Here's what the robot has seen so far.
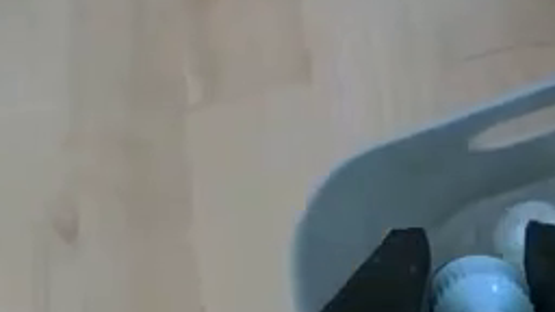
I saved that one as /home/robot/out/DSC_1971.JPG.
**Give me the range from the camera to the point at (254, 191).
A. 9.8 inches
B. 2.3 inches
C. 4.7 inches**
A

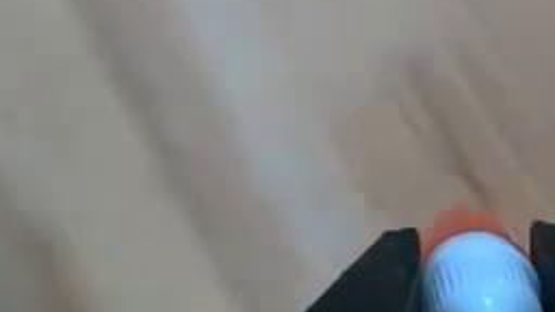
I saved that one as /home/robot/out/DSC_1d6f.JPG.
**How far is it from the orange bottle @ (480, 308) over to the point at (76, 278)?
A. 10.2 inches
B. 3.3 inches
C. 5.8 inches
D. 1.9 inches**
C

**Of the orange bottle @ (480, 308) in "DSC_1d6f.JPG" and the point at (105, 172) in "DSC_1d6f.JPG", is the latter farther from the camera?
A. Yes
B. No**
A

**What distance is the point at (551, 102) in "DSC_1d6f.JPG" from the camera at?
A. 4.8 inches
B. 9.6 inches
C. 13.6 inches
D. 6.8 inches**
D

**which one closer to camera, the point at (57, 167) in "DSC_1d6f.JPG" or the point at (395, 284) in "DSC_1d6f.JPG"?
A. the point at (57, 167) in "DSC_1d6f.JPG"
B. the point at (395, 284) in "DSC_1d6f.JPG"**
B

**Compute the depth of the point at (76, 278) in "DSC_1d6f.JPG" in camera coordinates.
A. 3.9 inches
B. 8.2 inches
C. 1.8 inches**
B

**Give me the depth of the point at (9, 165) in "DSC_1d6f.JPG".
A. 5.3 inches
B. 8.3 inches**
B

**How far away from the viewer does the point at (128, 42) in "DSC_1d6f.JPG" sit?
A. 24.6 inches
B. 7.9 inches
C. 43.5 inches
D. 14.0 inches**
B

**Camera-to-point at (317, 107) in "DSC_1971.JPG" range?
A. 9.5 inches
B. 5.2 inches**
A

